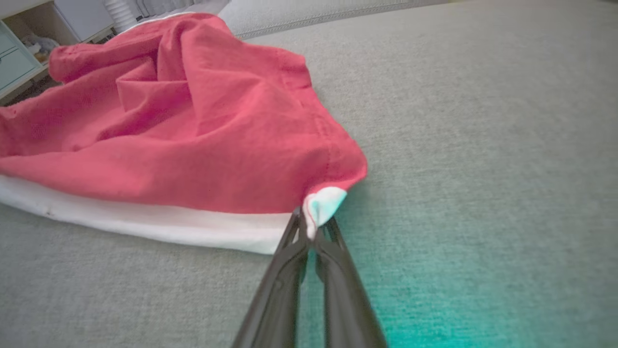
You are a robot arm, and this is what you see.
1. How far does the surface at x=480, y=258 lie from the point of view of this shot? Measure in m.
It's 0.090 meters away.
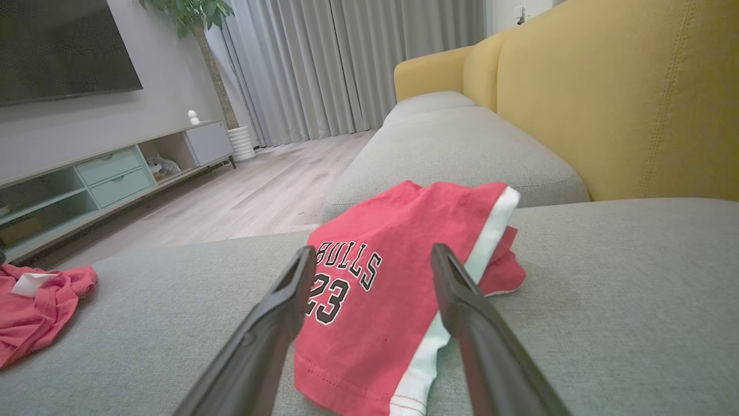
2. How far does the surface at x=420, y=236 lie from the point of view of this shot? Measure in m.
It's 0.208 meters away.
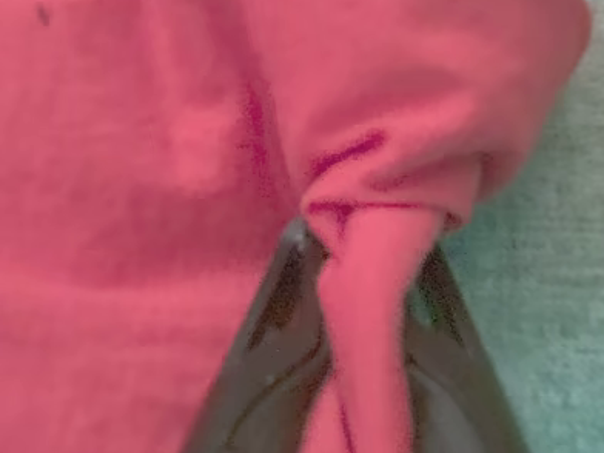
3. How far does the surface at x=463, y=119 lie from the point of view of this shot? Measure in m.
It's 0.082 meters away.
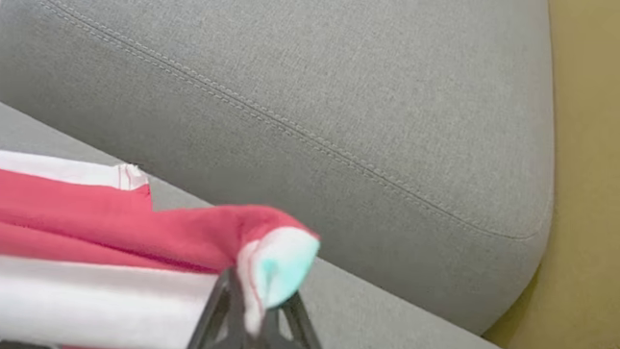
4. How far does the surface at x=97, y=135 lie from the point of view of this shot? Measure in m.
It's 0.414 meters away.
